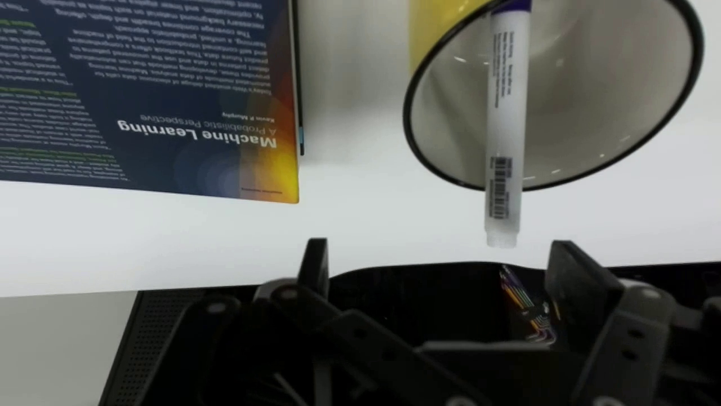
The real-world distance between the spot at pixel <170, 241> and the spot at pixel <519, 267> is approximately 585mm.
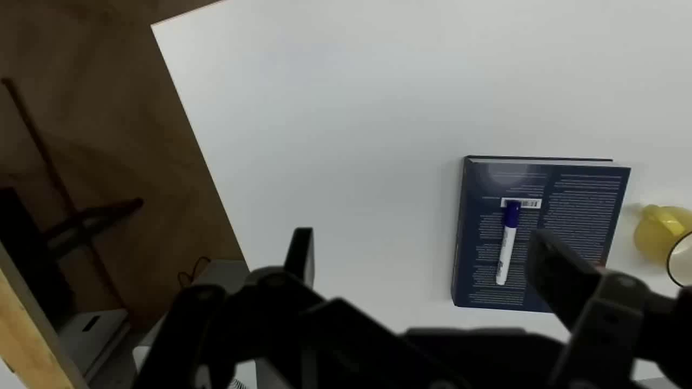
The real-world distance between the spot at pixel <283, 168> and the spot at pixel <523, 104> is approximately 360mm.
